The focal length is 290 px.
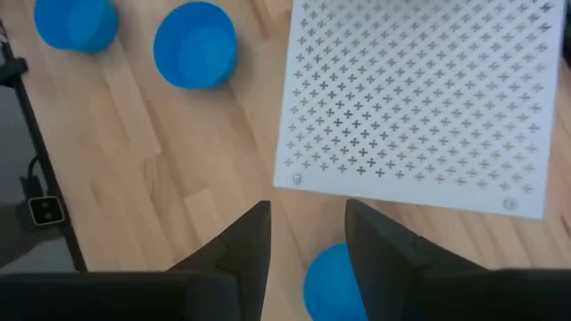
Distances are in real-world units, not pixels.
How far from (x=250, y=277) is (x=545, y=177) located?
0.265 metres

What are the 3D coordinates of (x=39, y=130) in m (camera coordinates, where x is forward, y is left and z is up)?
(0.480, 0.410, 0.054)

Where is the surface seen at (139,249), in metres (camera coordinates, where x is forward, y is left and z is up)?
(0.438, 0.219, -0.133)

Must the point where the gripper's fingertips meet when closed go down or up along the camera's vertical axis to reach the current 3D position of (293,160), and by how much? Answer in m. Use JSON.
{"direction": "up", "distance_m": 0.021}

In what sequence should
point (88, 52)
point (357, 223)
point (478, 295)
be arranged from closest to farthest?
point (478, 295) < point (357, 223) < point (88, 52)

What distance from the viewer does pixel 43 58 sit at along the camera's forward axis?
1.587 ft

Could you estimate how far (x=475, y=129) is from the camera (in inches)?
9.20

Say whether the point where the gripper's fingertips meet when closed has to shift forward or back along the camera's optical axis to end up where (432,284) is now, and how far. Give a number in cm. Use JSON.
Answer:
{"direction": "back", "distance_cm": 5.5}

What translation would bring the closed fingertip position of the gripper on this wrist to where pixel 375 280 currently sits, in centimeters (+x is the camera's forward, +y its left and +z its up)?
(-3.0, -1.5, -1.4)

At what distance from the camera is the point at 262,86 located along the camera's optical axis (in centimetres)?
40.9

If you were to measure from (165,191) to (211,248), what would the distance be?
400 mm

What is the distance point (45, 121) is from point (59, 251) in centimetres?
21.6

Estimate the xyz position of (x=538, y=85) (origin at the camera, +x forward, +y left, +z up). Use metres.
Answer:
(0.226, -0.203, 0.061)

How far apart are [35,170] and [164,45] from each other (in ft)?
0.998

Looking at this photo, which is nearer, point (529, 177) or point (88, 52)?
point (529, 177)

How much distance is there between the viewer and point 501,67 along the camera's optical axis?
0.760ft

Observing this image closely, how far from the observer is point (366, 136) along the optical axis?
249mm

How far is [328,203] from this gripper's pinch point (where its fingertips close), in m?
0.285

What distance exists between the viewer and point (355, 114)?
0.826ft

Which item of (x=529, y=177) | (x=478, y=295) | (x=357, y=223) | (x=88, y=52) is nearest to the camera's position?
(x=478, y=295)

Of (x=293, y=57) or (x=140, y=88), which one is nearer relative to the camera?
(x=293, y=57)

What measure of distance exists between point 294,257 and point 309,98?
231mm

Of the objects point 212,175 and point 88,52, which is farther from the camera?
point 88,52

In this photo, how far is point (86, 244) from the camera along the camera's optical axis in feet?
1.496

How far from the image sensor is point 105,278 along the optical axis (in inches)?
1.34

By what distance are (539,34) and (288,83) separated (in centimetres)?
20.4

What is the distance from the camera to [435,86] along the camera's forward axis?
0.790ft
